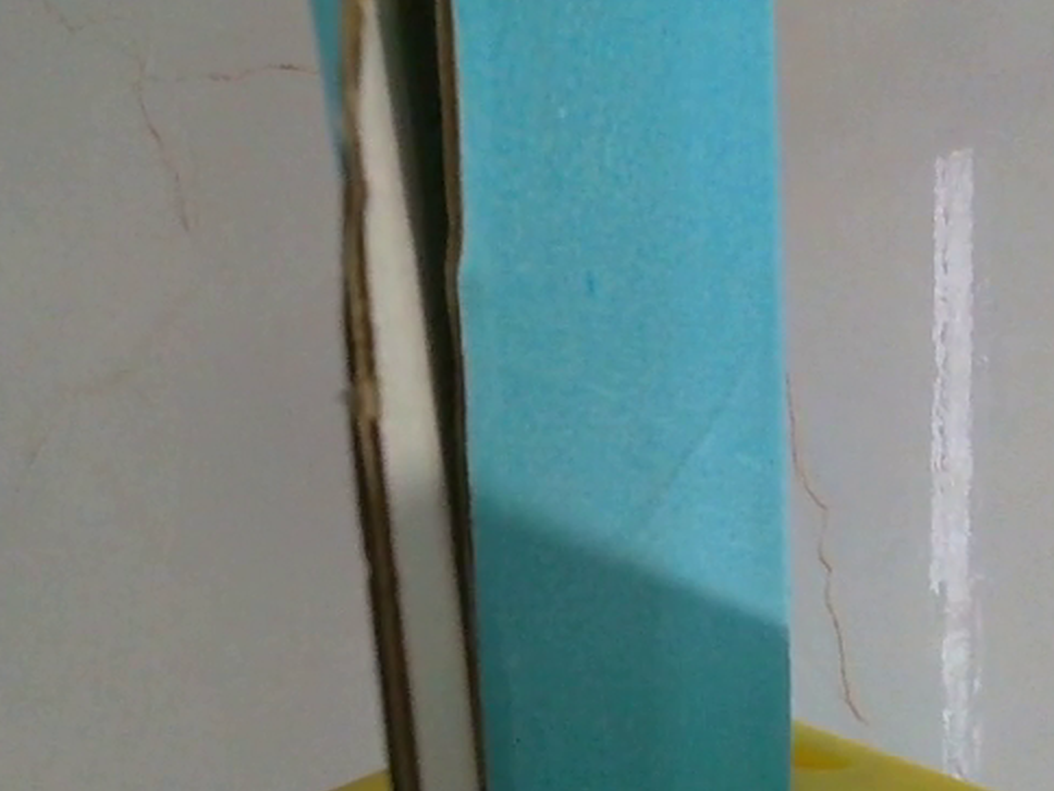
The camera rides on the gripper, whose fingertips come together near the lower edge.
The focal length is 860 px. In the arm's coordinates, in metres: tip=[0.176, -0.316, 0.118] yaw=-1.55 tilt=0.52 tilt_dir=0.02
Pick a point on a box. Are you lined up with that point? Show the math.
Box: pixel (623, 467)
Where the gripper would land: (649, 760)
Gap right in the picture ≈ -0.001 m
Gap up in the picture ≈ 0.031 m
Picture right, in the arm's axes = (cos(yaw), sin(yaw)) = (cos(-1.55), sin(-1.55)) = (0.021, -1.000)
Picture up, in the arm's axes = (-sin(yaw), cos(yaw)) = (1.000, 0.021)
Move = gap right · picture right + gap up · picture up = -0.001 · (0.021, -1.000) + 0.031 · (1.000, 0.021) = (0.031, 0.002) m
New position = tip + move = (0.176, -0.316) + (0.031, 0.002) = (0.207, -0.314) m
Distance to move = √(0.031² + 0.002²) = 0.031 m
Lined up (within 0.02 m)? 0.031 ≥ 0.02, so no
